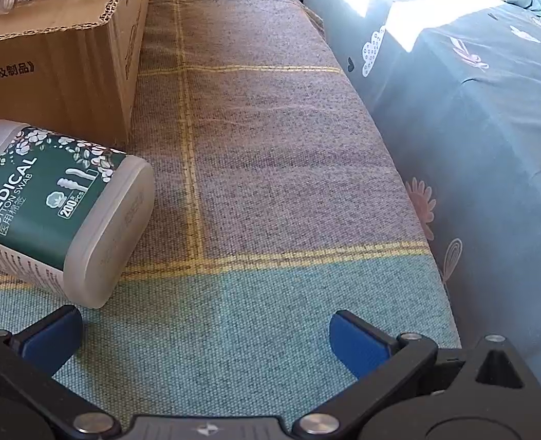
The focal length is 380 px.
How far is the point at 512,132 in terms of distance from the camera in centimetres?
47.5

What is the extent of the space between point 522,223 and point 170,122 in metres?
0.472

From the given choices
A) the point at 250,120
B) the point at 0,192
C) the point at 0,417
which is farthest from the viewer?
the point at 250,120

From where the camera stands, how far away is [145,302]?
152 mm

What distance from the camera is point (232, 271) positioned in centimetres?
16.6

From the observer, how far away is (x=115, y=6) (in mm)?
145

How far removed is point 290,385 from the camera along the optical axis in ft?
0.465

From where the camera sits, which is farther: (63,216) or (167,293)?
(167,293)

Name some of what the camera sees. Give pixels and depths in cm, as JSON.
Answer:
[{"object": "grey checked blanket", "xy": [272, 118], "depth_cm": 23.0}]

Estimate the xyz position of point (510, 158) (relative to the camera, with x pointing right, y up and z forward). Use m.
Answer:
(0.347, 0.086, 0.463)

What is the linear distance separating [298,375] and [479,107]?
542 millimetres

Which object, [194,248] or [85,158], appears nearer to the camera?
[85,158]

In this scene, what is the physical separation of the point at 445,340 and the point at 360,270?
0.180ft

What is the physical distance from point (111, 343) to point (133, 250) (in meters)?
0.043

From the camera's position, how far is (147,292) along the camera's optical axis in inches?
6.07

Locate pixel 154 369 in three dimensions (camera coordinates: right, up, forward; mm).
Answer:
(-44, -59, 136)

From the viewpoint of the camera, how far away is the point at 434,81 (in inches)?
24.01

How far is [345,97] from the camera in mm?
257
